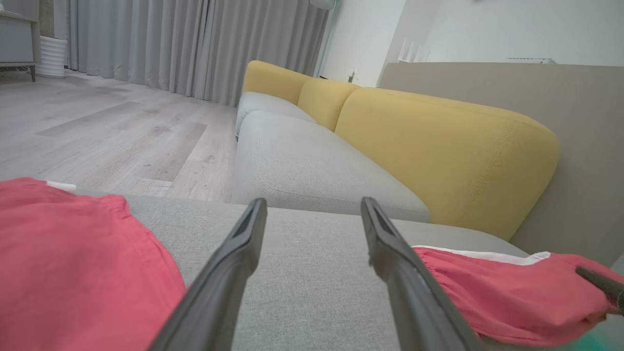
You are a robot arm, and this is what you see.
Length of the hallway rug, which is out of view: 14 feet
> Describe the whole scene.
A grey sofa with yellow back cushions fills much of the view, with red fabric lying on it at the left and right. Two dark gripper fingers reach in from the bottom. Behind the sofa are a pale wood floor, long grey curtains and part of a cabinet beside a white ribbed container.
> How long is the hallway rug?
The hallway rug is 14 feet long.
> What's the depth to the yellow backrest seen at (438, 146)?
794 mm.
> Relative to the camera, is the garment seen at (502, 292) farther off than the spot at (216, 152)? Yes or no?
No.
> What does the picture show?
It shows a gripper over a grey and yellow sofa with red fabric on it, in a room with grey curtains.
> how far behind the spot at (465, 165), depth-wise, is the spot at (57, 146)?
366 mm.
